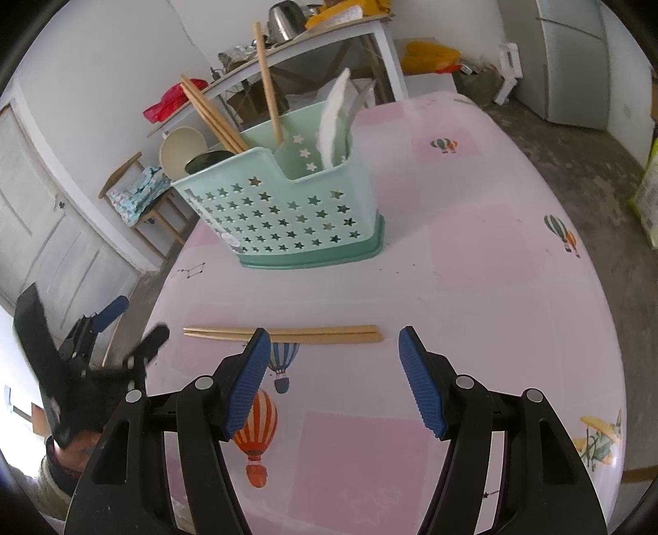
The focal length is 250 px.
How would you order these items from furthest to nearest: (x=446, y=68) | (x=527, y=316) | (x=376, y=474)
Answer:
(x=446, y=68) → (x=527, y=316) → (x=376, y=474)

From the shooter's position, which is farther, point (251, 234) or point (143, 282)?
point (143, 282)

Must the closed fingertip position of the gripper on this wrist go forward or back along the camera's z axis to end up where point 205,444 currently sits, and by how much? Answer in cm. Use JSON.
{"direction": "back", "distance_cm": 8.2}

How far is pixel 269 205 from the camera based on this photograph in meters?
0.197

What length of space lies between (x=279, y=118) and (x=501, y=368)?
262mm

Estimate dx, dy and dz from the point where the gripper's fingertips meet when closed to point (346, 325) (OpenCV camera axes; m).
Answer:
(0.007, 0.009, 0.076)

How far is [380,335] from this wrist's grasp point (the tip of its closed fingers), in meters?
0.070

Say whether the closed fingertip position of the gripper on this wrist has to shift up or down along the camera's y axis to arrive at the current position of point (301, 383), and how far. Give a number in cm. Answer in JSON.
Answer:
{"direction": "down", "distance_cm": 5.4}

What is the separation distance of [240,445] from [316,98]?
4.661ft

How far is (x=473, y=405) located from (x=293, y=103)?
4.764 ft

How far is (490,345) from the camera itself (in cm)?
15.1

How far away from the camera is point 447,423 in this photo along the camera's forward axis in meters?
0.060

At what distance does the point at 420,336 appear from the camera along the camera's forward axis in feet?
0.582

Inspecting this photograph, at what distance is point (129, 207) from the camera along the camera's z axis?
0.928 metres

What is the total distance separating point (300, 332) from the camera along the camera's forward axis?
21.6 centimetres

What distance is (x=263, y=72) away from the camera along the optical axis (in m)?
0.156

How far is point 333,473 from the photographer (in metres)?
0.135

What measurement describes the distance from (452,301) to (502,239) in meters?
0.081

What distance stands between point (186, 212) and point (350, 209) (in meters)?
1.802

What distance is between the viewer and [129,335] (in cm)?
110.8

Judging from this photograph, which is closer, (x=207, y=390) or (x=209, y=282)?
(x=207, y=390)

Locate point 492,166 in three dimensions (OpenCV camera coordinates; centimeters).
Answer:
(19.4, -12.9, 25.1)

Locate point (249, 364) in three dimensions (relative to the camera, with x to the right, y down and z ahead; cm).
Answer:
(-3.4, 3.6, 8.8)

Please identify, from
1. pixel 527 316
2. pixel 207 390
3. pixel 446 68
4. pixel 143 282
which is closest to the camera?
pixel 207 390

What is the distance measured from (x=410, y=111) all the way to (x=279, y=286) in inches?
16.86

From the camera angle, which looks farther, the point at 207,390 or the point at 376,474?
the point at 376,474

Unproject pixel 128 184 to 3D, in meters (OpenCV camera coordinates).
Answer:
(-1.288, -0.527, 1.099)
